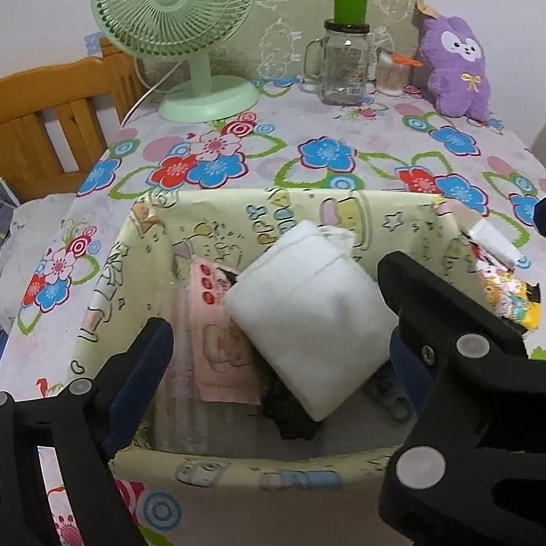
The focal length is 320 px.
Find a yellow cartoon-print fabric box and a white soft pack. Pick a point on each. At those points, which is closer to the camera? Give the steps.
Yellow cartoon-print fabric box: pixel (224, 210), depth ≈ 19.0 cm
White soft pack: pixel (307, 319), depth ≈ 15.4 cm
Depths: 15.4 < 19.0
Closer: white soft pack
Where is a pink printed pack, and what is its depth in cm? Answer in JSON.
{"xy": [219, 325], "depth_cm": 17.2}
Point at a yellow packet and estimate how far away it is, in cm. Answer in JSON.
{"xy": [511, 293], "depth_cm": 21.7}
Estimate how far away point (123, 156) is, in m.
0.41
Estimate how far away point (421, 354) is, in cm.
6.7
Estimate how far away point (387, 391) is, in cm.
18.4
